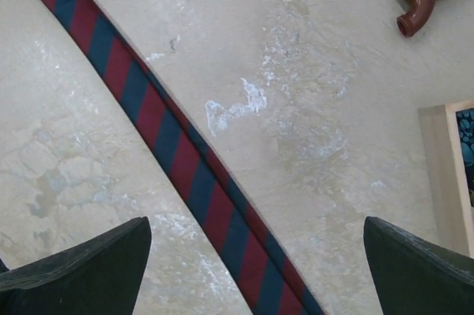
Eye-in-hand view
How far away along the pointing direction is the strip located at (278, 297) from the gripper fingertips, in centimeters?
5.3 centimeters or so.
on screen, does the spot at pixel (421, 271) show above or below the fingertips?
The spot at pixel (421, 271) appears below the fingertips in the photo.
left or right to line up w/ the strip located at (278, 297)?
Right!
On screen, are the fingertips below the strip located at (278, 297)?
No.
